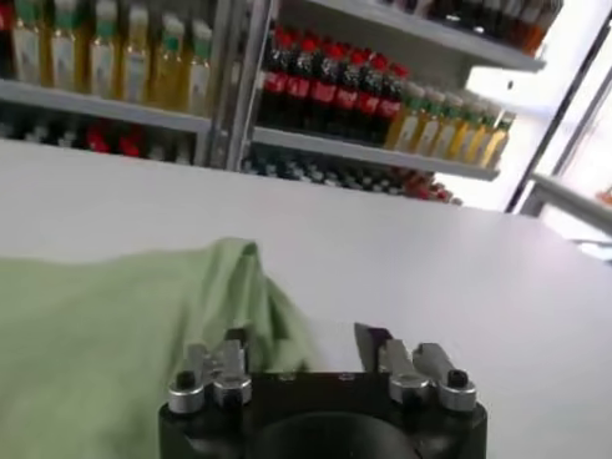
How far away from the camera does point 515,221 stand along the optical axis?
2.437 feet

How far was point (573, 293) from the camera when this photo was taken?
0.539 metres

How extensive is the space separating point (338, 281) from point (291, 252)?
0.057 m

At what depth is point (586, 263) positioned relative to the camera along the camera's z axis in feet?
2.152

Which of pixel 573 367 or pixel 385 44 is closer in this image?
pixel 573 367

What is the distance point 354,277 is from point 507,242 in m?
0.340

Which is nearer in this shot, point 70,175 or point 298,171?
point 70,175

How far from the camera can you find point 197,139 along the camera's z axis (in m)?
1.230

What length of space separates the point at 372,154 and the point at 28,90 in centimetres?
86.7

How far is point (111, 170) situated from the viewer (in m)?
0.451

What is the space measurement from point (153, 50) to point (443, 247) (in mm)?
800

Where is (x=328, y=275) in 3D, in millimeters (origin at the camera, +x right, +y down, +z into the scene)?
(21, 44, 399)

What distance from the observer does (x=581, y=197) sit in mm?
1145

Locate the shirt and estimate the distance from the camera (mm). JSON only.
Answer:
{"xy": [34, 361], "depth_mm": 218}

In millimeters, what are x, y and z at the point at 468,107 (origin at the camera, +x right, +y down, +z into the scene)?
(502, -377, 1309)

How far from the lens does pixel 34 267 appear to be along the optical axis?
0.931ft

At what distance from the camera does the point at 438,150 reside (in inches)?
51.73

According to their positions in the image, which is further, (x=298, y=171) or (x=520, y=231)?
(x=298, y=171)
